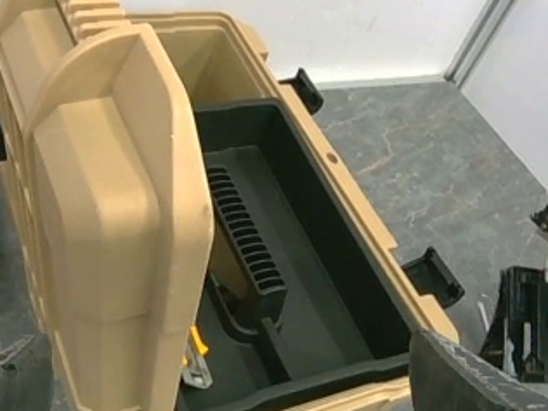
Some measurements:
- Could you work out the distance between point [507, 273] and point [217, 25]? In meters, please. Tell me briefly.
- They're about 0.376 meters apart.
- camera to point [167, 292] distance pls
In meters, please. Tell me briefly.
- About 0.228 meters.
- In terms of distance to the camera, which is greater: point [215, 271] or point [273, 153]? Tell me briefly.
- Point [273, 153] is deeper.
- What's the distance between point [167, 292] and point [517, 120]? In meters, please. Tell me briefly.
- roughly 0.954 meters
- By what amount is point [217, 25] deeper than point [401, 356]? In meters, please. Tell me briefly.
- 0.226 meters, approximately.
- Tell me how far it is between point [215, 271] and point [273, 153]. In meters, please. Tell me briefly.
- approx 0.153 meters
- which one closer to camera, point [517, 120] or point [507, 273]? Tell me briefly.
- Looks like point [507, 273].
